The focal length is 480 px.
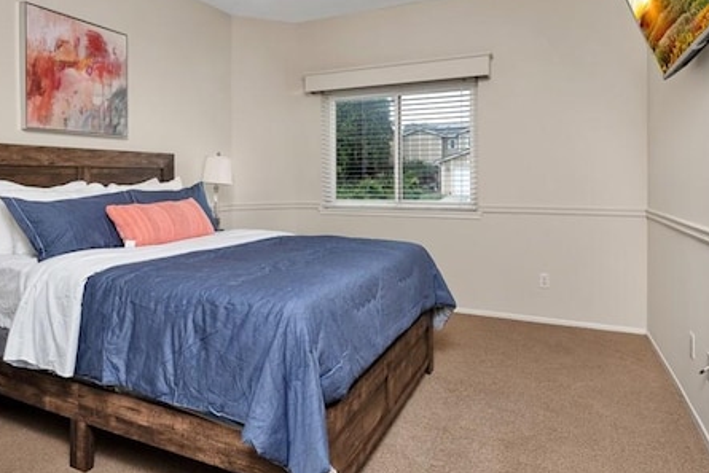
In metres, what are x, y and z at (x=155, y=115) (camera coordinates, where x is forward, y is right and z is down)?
(3.66, -1.58, -0.96)

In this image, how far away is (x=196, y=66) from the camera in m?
4.08

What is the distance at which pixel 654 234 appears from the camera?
3506mm

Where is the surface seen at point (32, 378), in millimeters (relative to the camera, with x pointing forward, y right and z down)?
(2124, -1438, 629)

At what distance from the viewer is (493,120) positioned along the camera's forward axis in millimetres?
4154

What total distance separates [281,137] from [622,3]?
307cm

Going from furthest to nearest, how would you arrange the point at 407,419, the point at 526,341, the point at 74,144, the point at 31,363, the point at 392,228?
1. the point at 392,228
2. the point at 526,341
3. the point at 74,144
4. the point at 407,419
5. the point at 31,363

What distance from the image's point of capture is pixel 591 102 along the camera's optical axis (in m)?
3.83

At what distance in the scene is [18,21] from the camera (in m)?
2.62

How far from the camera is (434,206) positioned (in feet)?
14.6

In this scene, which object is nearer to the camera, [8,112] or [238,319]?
[238,319]

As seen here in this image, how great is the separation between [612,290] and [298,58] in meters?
3.46

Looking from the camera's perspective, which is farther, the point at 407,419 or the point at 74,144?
the point at 74,144

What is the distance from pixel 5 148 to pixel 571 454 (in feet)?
10.6

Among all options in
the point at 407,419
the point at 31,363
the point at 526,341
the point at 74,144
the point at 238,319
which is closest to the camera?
the point at 238,319

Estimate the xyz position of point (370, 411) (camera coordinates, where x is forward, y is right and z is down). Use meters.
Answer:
(2.02, 0.06, 0.69)

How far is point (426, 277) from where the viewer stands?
9.31 feet

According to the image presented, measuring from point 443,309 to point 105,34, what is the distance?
2.92 metres

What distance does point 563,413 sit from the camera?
2571 millimetres

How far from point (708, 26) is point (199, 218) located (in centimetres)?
271

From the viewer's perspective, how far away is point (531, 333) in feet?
12.6

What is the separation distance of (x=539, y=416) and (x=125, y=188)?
2.70 metres

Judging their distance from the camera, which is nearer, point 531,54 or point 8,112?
point 8,112
